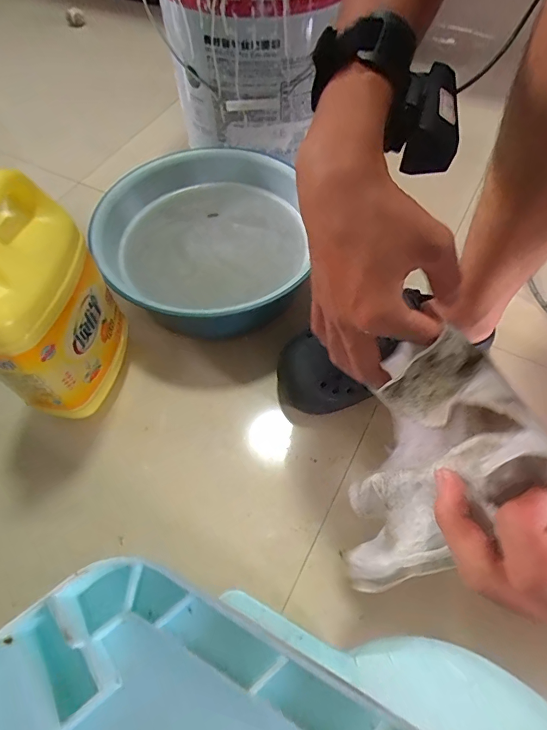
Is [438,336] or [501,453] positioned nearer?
[501,453]

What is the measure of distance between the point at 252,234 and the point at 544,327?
1.347 ft

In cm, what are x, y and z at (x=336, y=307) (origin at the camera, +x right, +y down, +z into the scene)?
(4.1, -3.7, 27.2)

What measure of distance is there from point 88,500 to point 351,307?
362 mm

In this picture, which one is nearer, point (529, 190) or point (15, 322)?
point (529, 190)

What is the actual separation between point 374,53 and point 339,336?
6.47 inches

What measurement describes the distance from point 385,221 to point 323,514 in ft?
1.04

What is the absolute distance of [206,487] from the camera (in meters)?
0.46

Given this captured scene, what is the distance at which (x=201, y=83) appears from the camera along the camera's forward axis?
59.4 cm

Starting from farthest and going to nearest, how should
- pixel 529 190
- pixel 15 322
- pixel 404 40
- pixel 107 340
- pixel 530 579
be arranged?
pixel 107 340 → pixel 15 322 → pixel 529 190 → pixel 404 40 → pixel 530 579

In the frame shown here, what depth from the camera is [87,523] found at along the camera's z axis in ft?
1.44

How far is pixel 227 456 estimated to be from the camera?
479 millimetres

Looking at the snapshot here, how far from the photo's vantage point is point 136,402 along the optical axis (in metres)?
0.52

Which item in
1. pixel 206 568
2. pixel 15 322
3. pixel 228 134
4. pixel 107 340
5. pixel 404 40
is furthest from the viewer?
pixel 228 134

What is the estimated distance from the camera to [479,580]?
184mm

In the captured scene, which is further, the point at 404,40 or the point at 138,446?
the point at 138,446

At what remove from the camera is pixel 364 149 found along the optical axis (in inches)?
9.25

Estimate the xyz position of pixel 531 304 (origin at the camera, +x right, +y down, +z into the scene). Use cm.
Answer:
(34.5, -8.1, 56.1)

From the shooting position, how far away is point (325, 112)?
0.25m

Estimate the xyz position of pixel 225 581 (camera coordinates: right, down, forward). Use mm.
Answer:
(-47, 213, 413)

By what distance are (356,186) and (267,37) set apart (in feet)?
1.39

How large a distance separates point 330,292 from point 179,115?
0.76m

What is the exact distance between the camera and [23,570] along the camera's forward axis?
425mm
